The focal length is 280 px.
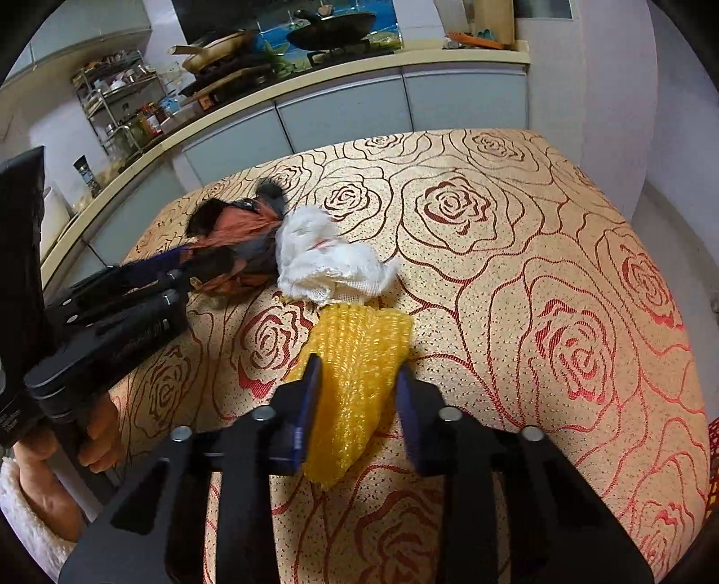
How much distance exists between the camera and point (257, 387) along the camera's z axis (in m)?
0.143

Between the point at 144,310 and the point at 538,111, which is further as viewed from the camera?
the point at 538,111

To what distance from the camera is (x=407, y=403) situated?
90mm

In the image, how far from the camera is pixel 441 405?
8.5 centimetres

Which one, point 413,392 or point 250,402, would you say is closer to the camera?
point 413,392

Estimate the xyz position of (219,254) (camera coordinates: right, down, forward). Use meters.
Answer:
(-0.083, -0.024, 0.150)

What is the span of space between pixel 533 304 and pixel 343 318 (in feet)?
0.348

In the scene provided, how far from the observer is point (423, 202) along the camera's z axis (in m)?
0.211

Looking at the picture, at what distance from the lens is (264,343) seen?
0.161 metres

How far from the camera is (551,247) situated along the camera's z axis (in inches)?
6.00

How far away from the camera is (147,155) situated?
601 mm

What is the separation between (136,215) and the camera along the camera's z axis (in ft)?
1.954

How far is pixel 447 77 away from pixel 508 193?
24.78 inches

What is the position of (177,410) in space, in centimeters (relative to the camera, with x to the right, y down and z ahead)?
(-11.9, 7.7, 14.3)

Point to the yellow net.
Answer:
(360,342)

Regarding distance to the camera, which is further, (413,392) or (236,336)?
(236,336)

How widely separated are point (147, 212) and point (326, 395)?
87.4 centimetres

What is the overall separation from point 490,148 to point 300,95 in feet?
1.991
